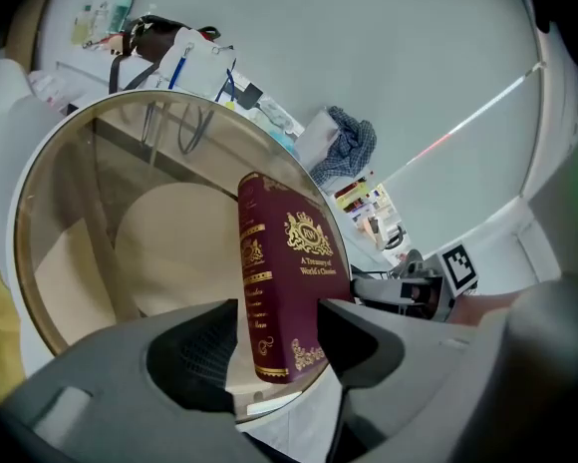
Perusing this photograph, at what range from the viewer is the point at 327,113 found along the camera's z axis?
0.496 metres

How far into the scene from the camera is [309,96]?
48.9 cm

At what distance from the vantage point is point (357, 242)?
36.70 inches

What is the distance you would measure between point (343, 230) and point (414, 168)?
0.577m

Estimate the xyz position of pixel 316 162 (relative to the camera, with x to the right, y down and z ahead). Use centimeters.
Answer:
(11.1, -27.8, 56.4)

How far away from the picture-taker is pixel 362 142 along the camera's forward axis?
485mm

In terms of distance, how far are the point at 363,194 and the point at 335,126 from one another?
0.352 m

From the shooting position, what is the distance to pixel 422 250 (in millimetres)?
1375

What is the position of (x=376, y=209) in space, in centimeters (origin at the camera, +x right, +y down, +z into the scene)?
(47.7, -12.1, 75.2)

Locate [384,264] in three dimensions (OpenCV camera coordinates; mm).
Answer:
(824, 293, 1166)

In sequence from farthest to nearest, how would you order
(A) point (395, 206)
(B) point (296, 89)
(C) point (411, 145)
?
1. (A) point (395, 206)
2. (C) point (411, 145)
3. (B) point (296, 89)

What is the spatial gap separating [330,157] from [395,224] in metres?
0.868

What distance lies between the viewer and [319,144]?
0.532 m

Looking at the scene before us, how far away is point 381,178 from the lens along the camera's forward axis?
0.749 meters

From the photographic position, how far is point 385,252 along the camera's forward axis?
3.552 feet

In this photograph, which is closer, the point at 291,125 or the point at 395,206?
the point at 291,125

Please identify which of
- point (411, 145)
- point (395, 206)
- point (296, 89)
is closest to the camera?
point (296, 89)

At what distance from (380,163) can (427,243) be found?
1242 mm

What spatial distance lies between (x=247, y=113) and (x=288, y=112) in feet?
0.582

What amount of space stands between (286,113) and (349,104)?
0.274 metres

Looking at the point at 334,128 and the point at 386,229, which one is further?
the point at 386,229

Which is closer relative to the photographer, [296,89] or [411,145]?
[296,89]

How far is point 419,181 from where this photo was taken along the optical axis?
2.477 feet
